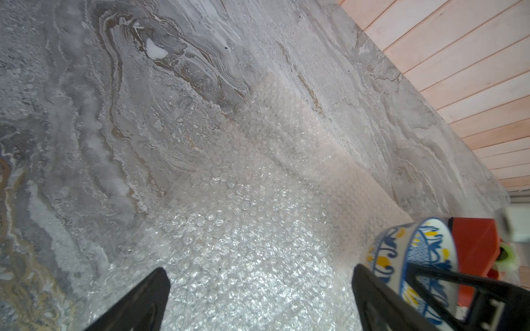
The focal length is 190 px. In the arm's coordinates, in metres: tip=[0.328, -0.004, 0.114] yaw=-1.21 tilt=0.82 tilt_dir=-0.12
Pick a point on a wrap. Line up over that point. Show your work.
Wrap: at (243, 214)
Where the gripper would land: (215, 246)
Gap right in the image ~ 0.030 m
Gap up in the image ~ 0.028 m
Image right, in the arm's axes = (cos(yaw), sin(yaw)) = (cos(-1.21), sin(-1.21)) = (0.353, -0.936)
Image up, in the arm's axes = (-sin(yaw), cos(yaw)) = (0.936, 0.353)
Move = gap right * image right + gap up * image up = 0.030 * (0.353, -0.936) + 0.028 * (0.936, 0.353) = (0.037, -0.018) m
Goal = tip + move = (0.328, -0.004) + (0.037, -0.018) = (0.365, -0.022) m
Length of the move = sqrt(0.037**2 + (-0.018)**2) = 0.041 m
Lined up before moving (within 0.02 m)? 0.041 >= 0.02, so no
